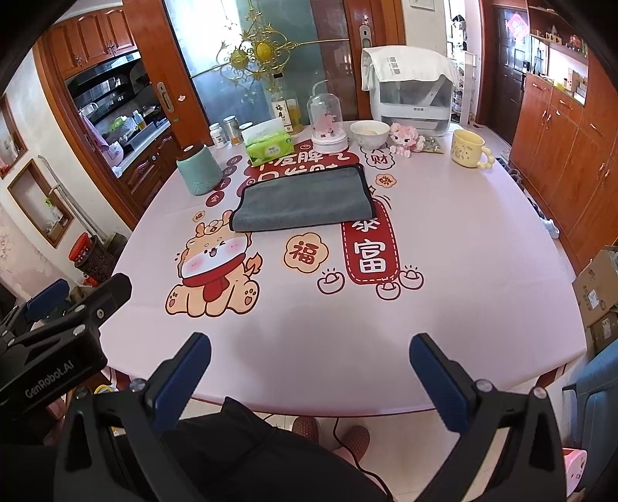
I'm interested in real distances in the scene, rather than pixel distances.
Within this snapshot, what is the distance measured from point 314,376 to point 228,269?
10.13 inches

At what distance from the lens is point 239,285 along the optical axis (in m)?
0.409

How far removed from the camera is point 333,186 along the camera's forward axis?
50.6cm

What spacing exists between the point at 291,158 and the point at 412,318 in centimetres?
54.6

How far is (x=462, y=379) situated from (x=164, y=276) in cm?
54.8

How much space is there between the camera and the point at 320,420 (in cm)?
85.5

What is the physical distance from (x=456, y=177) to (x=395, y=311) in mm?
411

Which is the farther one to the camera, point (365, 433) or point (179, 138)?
point (179, 138)

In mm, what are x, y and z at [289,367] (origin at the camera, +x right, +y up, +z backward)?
(-30, -147, -316)

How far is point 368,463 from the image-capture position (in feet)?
2.296

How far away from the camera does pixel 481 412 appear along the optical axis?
2.03 inches

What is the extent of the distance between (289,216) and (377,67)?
49.5cm

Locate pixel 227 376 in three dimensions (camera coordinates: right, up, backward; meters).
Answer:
(-0.127, -0.171, -0.319)

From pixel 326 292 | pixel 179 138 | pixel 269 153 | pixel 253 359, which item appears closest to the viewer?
pixel 253 359

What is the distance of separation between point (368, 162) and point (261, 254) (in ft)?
1.222

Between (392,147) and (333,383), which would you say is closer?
(333,383)

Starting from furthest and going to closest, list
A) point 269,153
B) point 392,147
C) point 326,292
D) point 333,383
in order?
point 269,153
point 392,147
point 326,292
point 333,383

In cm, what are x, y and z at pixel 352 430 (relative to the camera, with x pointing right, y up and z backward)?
(17.4, -67.3, -77.9)

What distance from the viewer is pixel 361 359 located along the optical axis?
30.5 cm

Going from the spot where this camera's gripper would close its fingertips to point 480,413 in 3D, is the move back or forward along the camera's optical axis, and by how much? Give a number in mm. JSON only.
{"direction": "back", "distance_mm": 78}

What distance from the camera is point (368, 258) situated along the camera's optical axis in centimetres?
39.8

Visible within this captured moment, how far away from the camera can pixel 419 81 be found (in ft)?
1.553

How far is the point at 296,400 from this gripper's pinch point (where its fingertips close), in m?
0.219

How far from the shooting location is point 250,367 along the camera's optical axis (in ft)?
1.060

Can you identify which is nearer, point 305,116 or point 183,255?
point 183,255

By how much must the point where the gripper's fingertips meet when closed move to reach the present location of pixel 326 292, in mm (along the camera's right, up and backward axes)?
(25, -6, -246)

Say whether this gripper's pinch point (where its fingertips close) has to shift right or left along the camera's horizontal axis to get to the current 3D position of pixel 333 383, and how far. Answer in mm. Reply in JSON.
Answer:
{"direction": "right", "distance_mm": 30}
